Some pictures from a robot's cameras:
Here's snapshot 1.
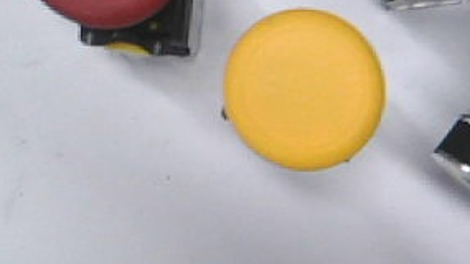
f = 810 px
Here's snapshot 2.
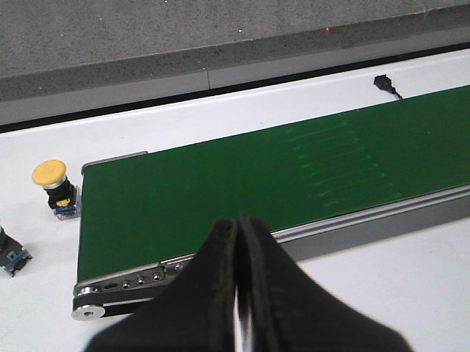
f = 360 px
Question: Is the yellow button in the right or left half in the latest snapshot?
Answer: left

